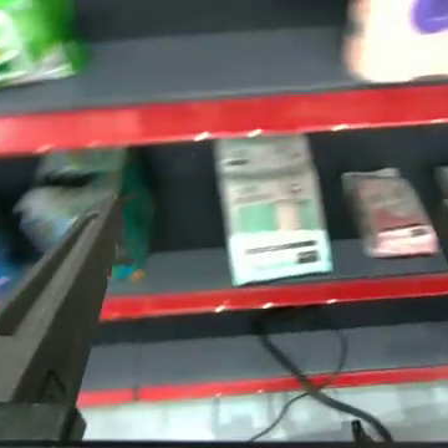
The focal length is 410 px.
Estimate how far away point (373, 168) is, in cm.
87.8
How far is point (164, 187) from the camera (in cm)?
84.4
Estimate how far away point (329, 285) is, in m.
0.720
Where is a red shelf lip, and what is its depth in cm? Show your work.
Position in the image: (40, 132)
Endpoints: (300, 94), (303, 131)
Span in pixels = sqrt((303 - 300)**2 + (131 - 94)**2) = 37 px
Actual span ~ 3.8 cm
Distance from the camera = focal length * actual span / span in pixels = 410 * 3.8 / 37 = 42.1 cm
